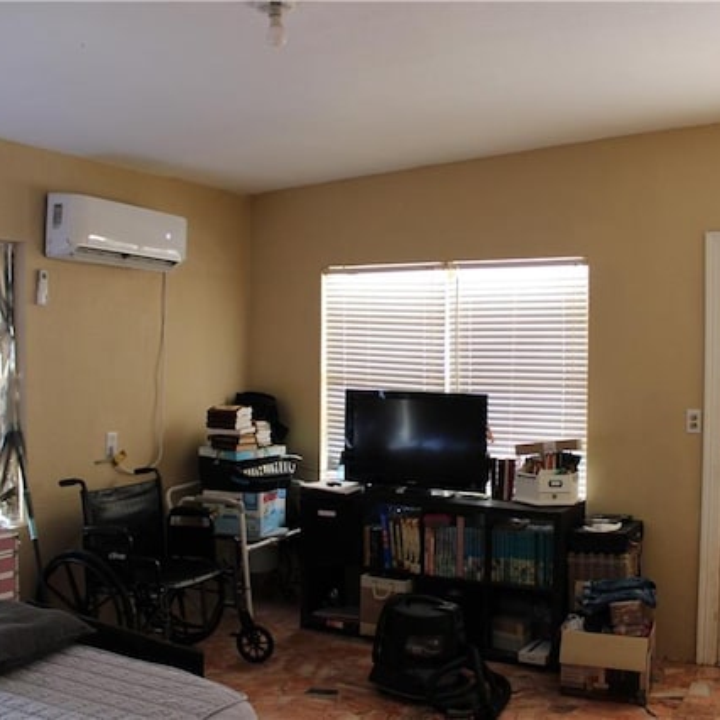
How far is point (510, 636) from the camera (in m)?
3.963
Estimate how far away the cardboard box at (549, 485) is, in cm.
384.4
